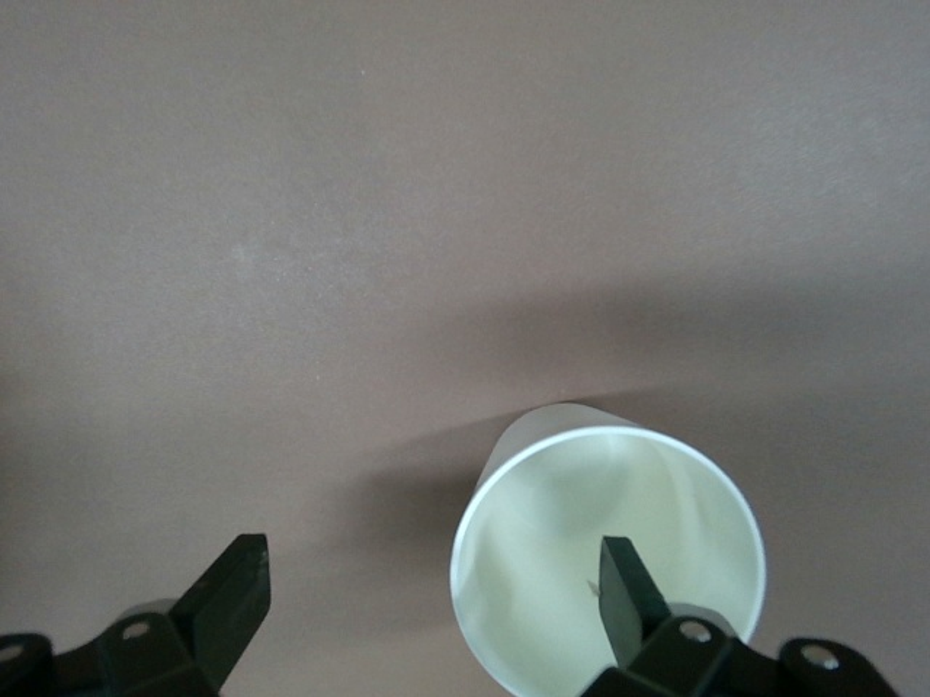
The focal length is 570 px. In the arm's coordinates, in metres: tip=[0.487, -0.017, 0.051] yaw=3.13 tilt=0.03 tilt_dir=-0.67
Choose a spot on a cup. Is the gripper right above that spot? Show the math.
Cup: at (576, 475)
Spot straight below the gripper: (447, 503)
Offset right in the picture ~ 0.050 m
Offset up in the picture ~ 0.012 m
Picture right, in the arm's axes = (cos(yaw), sin(yaw)) = (cos(3.13), sin(3.13)) = (-1.000, 0.012)
Picture up, in the arm's axes = (-sin(yaw), cos(yaw)) = (-0.012, -1.000)
Move = offset right * picture right + offset up * picture up = 0.050 * (-1.000, 0.012) + 0.012 * (-0.012, -1.000) = (-0.050, -0.011) m
Goal = tip + move = (0.487, -0.017) + (-0.050, -0.011) = (0.437, -0.028) m
Length of the move = sqrt((-0.050)**2 + (-0.011)**2) = 0.051 m
Lined up (within 0.02 m)? 0.051 >= 0.02, so no
